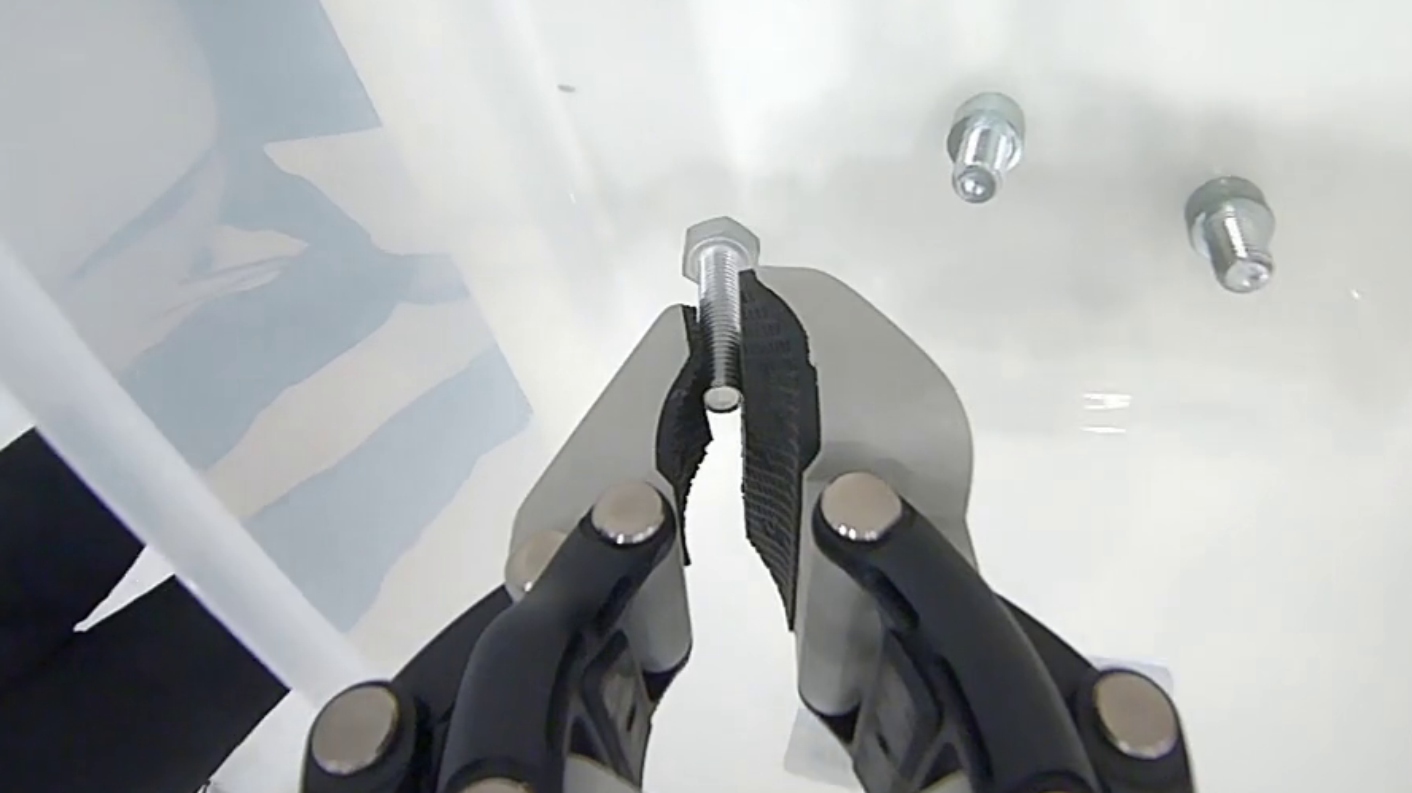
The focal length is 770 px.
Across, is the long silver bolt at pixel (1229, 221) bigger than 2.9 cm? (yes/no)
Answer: no
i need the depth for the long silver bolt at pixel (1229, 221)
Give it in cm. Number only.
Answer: 12.0
